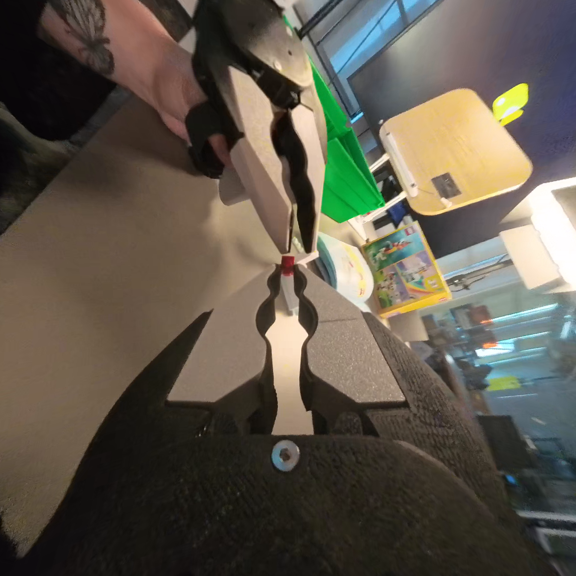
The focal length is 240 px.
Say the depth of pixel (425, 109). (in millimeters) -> The depth is 652 mm.
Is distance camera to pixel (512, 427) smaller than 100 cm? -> no
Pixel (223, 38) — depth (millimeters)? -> The depth is 131 mm.
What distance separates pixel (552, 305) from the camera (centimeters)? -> The camera is 449.7 cm from pixel (552, 305).
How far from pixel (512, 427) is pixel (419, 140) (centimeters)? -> I get 311.1 cm.
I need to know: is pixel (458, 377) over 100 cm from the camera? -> yes
